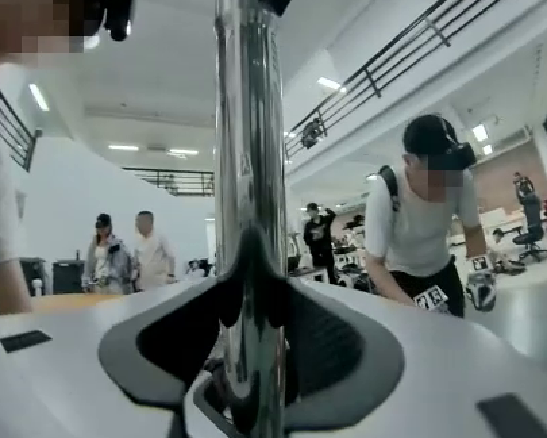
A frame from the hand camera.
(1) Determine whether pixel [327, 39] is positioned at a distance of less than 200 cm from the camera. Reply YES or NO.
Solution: NO
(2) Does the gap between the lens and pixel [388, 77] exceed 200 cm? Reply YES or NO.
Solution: YES
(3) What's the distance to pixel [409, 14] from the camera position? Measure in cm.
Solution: 194.2 cm
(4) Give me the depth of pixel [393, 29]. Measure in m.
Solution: 2.255 m
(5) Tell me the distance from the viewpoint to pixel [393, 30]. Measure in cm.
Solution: 226.6 cm
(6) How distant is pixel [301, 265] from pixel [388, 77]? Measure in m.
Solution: 3.257 m
